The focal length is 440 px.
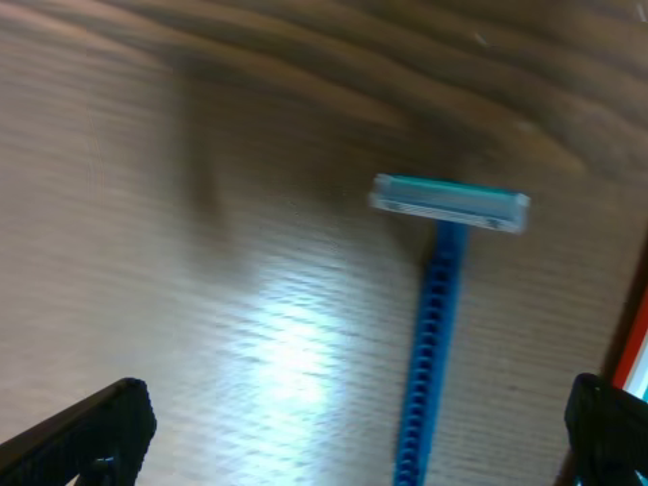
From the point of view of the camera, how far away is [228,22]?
0.443 feet

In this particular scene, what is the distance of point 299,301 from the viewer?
152 mm

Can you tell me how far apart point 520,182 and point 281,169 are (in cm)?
7.8

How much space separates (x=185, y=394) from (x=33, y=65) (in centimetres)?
12.0

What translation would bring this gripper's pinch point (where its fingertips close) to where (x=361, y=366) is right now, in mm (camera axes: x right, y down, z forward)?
(9, 10, 61)

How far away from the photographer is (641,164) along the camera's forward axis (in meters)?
0.137

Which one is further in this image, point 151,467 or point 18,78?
point 151,467

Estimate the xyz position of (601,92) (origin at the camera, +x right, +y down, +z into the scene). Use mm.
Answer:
(88, -48, 133)

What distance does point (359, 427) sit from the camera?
162 mm

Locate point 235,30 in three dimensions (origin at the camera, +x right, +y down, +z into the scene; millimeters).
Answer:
(-27, -65, 135)

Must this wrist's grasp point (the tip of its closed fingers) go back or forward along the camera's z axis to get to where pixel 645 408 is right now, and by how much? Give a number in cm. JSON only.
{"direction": "back", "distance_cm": 2.4}

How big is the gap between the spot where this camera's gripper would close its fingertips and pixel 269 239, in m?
0.068

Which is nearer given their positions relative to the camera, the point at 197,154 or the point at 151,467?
the point at 197,154

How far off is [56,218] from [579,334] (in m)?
0.185

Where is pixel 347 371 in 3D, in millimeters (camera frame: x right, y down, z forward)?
(9, 46, 157)

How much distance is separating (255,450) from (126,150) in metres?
0.116

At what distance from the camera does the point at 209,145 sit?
143mm

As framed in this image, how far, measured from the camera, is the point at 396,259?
0.485 feet

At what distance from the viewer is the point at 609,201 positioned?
14.0cm

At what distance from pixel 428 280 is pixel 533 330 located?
4.3 cm

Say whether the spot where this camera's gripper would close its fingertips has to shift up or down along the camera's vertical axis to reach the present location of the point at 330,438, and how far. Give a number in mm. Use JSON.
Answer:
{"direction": "down", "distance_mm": 39}

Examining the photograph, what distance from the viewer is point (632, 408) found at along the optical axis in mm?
72

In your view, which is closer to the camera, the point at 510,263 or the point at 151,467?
the point at 510,263

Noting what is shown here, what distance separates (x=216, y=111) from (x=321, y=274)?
63 millimetres

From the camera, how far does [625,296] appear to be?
14.7 centimetres
